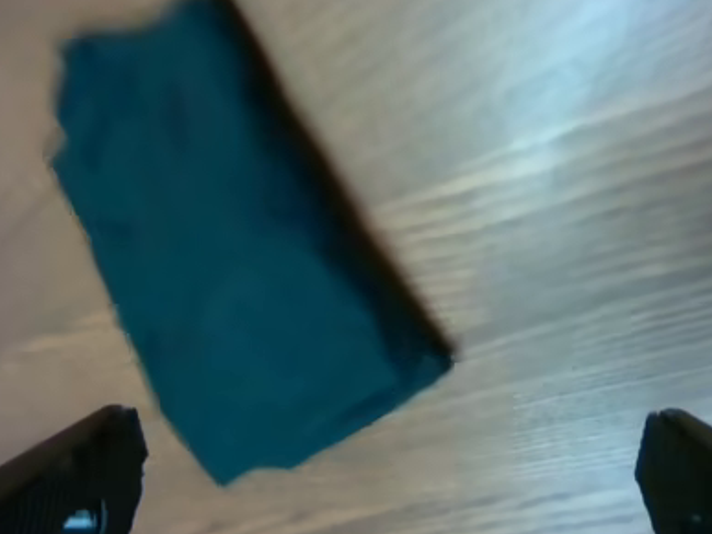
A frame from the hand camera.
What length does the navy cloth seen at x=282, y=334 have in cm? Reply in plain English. The actual length of the navy cloth seen at x=282, y=334 is close to 24.9 cm.
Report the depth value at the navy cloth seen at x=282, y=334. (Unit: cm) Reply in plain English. Along the camera's viewing axis, the navy cloth seen at x=282, y=334 is 29.8 cm out.
